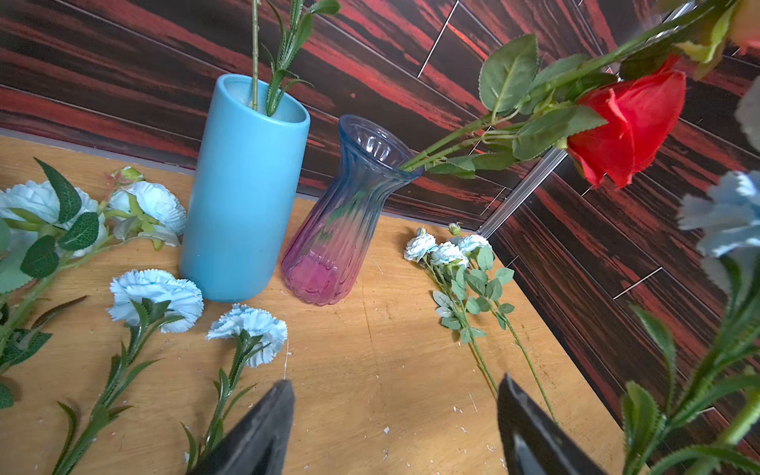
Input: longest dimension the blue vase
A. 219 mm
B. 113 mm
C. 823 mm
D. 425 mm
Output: A. 219 mm
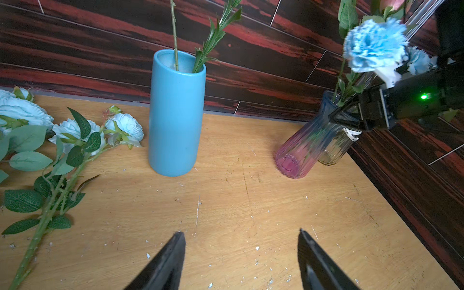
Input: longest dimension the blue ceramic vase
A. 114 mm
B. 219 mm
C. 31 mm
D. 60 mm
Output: B. 219 mm
